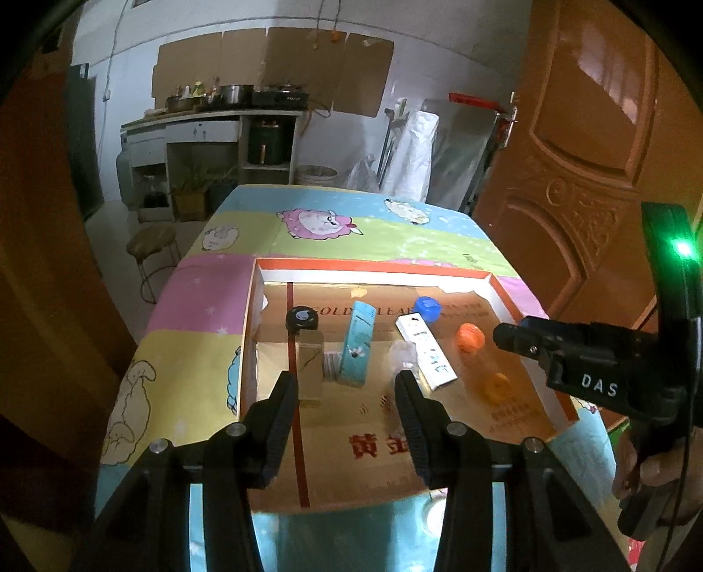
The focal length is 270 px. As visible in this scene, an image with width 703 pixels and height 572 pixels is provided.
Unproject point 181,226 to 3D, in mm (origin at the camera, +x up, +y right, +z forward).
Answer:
(531, -1100, 1478)

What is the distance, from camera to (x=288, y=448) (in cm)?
16.9

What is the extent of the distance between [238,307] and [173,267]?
1.265m

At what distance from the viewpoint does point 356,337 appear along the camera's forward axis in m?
0.227

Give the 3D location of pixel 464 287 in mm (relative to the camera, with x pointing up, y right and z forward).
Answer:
(26, 153, 333)

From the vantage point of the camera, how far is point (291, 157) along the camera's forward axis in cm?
144.4

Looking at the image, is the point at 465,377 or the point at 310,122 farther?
the point at 310,122

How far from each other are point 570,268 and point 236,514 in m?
0.785

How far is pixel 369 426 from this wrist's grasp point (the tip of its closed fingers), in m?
0.082

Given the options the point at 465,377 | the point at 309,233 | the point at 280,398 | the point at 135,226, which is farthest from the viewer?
the point at 135,226

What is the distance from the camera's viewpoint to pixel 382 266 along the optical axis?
0.295m

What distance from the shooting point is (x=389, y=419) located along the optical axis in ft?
0.643

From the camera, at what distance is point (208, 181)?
4.826ft

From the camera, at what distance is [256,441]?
0.073 metres

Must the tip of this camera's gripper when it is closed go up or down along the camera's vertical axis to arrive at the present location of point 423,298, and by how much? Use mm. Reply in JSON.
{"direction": "up", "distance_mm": 45}

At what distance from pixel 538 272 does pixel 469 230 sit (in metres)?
0.340

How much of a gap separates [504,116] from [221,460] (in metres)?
1.205

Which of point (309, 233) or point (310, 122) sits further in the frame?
point (310, 122)

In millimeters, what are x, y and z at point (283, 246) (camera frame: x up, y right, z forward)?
(80, -86, 344)

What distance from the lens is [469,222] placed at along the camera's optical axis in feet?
1.825

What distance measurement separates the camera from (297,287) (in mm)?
286

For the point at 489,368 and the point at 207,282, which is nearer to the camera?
the point at 489,368

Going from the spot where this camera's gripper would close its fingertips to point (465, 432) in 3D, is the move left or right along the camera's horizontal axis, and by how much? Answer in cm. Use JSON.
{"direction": "right", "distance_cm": 3.7}

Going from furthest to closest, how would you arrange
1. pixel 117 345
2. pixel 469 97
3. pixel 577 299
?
pixel 469 97
pixel 577 299
pixel 117 345

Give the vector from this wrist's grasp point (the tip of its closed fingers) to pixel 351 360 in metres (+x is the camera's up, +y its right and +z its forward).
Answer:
(-0.007, 0.003, 0.081)

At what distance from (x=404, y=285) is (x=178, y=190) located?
1.793 meters

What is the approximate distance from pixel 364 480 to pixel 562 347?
152 millimetres
